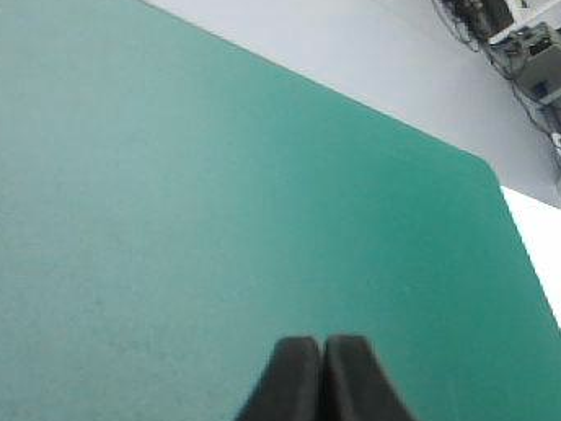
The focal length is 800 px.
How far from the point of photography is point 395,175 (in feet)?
2.555

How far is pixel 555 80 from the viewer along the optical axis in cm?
410.1

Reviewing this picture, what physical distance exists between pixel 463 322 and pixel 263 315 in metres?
0.279

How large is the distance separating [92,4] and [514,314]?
530mm

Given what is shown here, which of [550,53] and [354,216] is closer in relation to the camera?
[354,216]

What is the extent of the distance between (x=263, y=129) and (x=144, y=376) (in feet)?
0.846

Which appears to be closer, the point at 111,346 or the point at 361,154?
the point at 111,346

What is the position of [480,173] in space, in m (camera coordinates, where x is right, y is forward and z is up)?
(0.240, 0.958, 0.044)

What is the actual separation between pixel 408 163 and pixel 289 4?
1804mm

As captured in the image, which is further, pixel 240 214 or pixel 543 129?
pixel 543 129

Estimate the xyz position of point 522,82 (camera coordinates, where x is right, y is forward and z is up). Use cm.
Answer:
(124.9, 409.1, 66.2)

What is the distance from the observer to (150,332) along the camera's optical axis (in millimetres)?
456

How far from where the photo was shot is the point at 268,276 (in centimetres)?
55.6

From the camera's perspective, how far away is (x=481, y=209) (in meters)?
0.902

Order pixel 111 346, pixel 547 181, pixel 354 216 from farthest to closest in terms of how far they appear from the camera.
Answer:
pixel 547 181
pixel 354 216
pixel 111 346

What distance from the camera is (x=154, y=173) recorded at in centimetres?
51.9

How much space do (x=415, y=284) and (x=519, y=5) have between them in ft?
12.144

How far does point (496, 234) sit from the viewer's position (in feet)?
2.957

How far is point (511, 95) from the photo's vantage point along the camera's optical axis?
12.617ft

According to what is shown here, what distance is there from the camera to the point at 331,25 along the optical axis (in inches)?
105.43

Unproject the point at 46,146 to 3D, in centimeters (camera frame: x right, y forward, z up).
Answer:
(-13.1, 46.1, 3.6)

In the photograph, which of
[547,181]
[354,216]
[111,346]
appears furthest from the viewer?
[547,181]

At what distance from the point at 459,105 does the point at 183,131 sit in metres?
2.824
